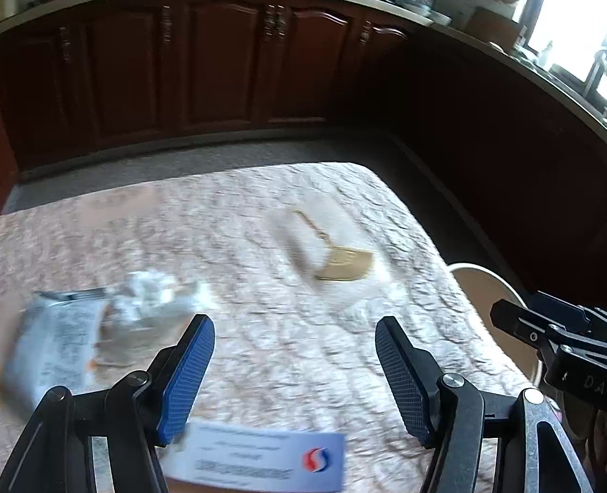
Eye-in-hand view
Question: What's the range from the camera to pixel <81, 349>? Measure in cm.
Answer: Roughly 17.4 centimeters.

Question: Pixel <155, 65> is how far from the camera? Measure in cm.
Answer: Roughly 89.8 centimeters.

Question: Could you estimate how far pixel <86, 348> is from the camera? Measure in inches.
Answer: Roughly 6.9 inches.

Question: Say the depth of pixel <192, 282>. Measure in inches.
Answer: Roughly 9.8 inches.

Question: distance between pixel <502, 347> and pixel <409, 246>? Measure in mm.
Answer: Roughly 365 millimeters.

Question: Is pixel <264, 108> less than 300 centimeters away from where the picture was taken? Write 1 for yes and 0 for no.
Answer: 1

